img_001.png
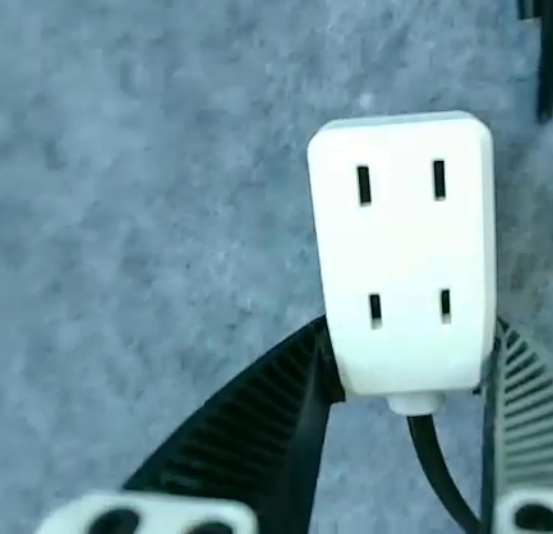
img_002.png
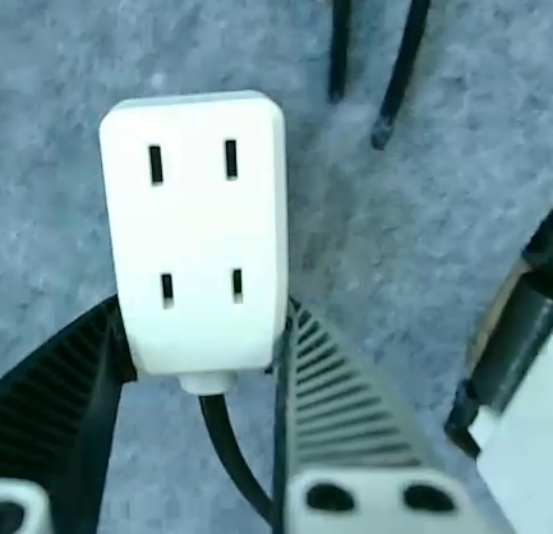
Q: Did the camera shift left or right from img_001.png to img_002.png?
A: right
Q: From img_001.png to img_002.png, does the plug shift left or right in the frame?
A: left
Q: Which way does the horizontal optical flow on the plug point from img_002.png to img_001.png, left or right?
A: right
